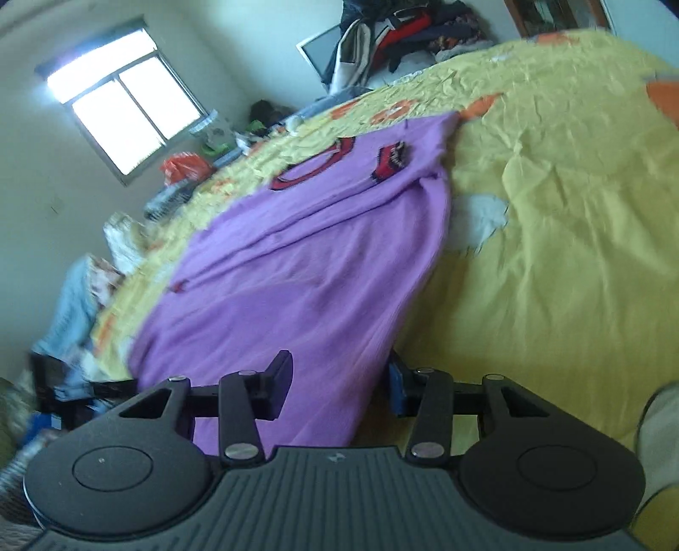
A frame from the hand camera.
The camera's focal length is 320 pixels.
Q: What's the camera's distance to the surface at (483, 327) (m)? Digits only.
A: 0.138
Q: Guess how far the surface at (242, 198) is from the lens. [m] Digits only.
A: 0.540
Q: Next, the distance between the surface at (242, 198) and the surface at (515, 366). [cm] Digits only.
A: 52.6
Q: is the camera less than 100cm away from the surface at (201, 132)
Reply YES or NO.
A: NO
